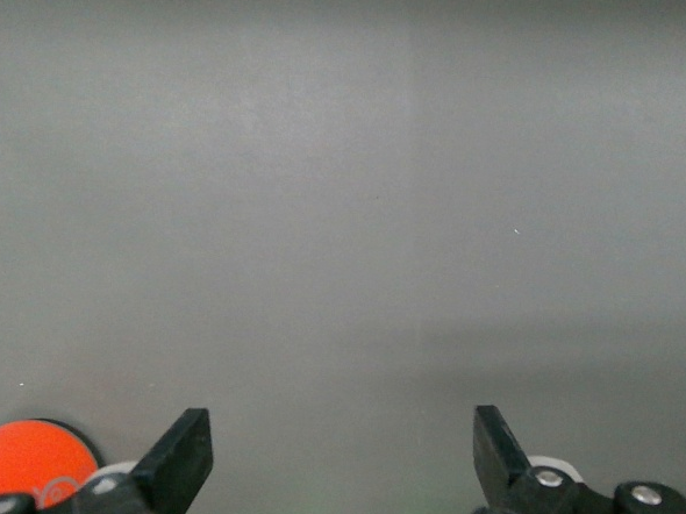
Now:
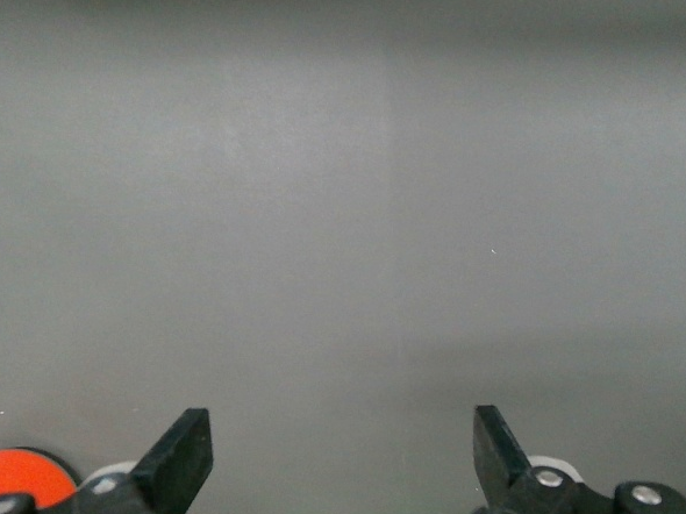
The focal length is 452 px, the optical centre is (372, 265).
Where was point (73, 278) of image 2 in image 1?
[89, 252]
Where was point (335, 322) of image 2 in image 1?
[352, 301]
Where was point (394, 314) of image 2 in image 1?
[413, 294]
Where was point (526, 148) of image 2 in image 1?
[554, 124]
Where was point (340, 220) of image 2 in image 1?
[359, 196]
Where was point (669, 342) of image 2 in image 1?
out of view
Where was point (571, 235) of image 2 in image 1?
[598, 216]
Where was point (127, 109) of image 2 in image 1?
[143, 79]
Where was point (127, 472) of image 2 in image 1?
on the gripper
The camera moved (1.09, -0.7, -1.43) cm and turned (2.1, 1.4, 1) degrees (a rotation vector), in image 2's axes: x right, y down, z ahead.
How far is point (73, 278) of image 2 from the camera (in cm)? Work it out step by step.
In image 1: (89, 252)
Lens distortion: small
Corrected for the turn = (89, 252) rotated by (-2.1, -1.4, -1) degrees = (73, 274)
Shift in y = 274 - 278 = -4 px, too small to triangulate
Depth ≈ 61.0 cm
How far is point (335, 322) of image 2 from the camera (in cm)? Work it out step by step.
In image 1: (352, 301)
Lens distortion: small
Corrected for the turn = (352, 301) rotated by (-2.1, -1.4, -1) degrees = (342, 318)
Shift in x = 342 - 335 = 7 px, too small to triangulate
Depth ≈ 62.4 cm
